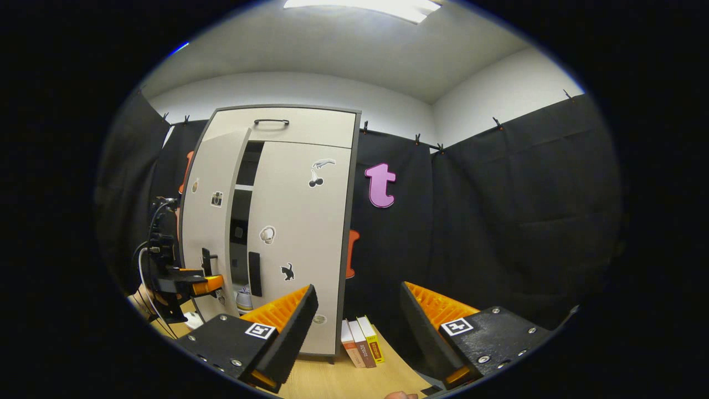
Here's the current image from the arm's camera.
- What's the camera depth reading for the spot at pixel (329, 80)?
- 162.1 cm
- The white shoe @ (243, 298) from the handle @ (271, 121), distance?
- 65.9 cm
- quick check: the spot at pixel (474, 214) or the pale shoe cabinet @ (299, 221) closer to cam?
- The pale shoe cabinet @ (299, 221)
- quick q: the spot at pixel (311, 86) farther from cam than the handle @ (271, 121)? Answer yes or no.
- Yes
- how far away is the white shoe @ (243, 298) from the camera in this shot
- 41.4 cm
